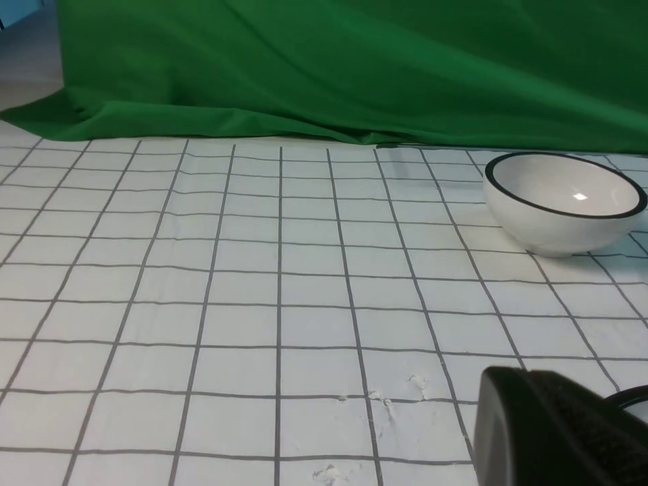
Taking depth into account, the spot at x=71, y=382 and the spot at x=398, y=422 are 174 mm apart.
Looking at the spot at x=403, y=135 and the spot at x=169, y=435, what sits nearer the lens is the spot at x=169, y=435.
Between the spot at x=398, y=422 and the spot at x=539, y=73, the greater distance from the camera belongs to the spot at x=539, y=73.
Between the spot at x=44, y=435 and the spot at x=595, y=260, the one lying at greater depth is the spot at x=595, y=260.
